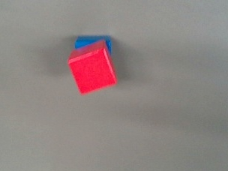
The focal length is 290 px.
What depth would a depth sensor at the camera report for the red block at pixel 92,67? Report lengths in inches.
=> 14.2 inches
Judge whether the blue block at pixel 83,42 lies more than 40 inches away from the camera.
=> no
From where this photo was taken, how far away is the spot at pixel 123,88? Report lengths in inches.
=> 18.4 inches
